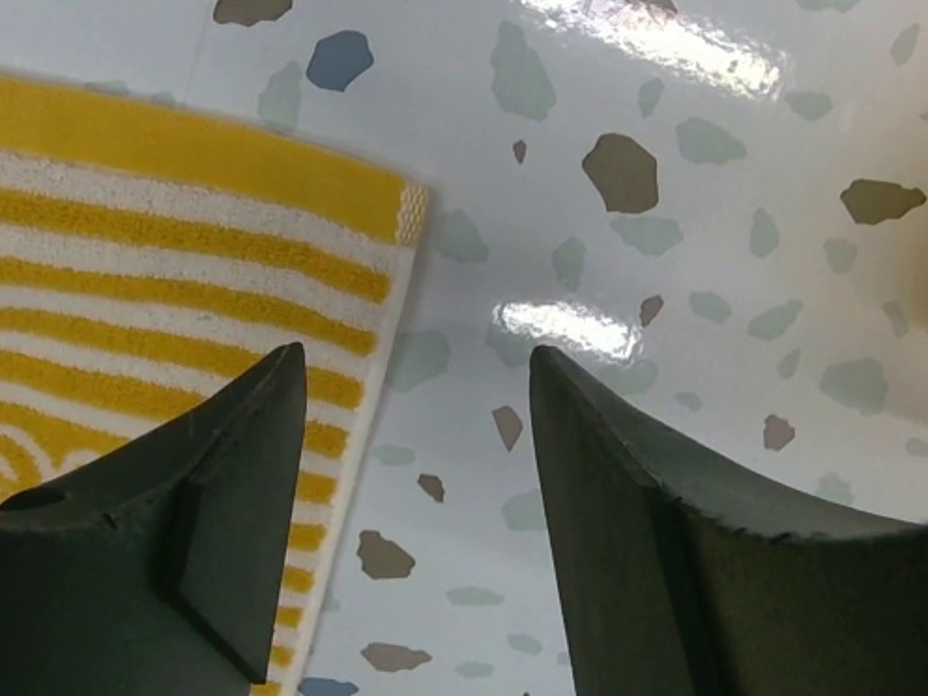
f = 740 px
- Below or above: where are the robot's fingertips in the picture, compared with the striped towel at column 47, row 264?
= Below
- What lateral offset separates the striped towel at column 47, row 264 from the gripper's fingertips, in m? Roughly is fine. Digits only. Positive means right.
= -0.09
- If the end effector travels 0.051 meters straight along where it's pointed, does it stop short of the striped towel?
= No
